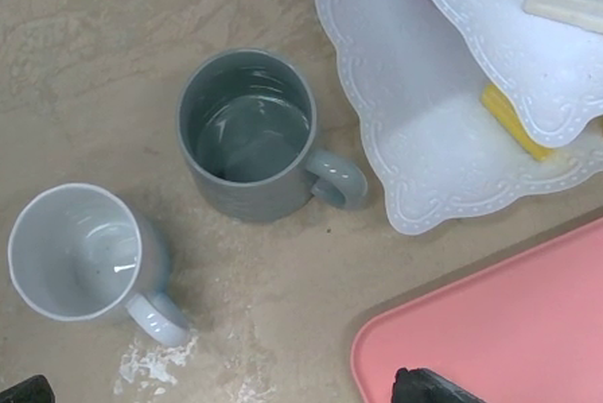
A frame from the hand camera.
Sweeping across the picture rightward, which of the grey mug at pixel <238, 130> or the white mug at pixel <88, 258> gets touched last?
The grey mug
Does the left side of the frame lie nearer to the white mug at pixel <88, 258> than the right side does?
Yes
